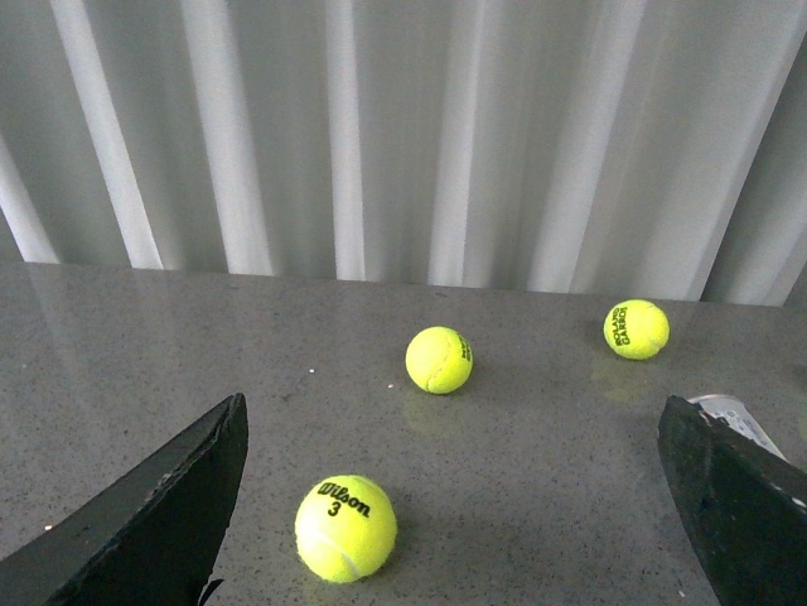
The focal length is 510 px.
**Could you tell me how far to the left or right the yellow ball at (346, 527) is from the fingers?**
4.5 centimeters to the left.

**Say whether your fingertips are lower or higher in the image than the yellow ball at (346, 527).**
The fingertips are higher in the image.

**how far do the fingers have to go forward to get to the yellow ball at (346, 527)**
The yellow ball at (346, 527): 13.2 centimeters.

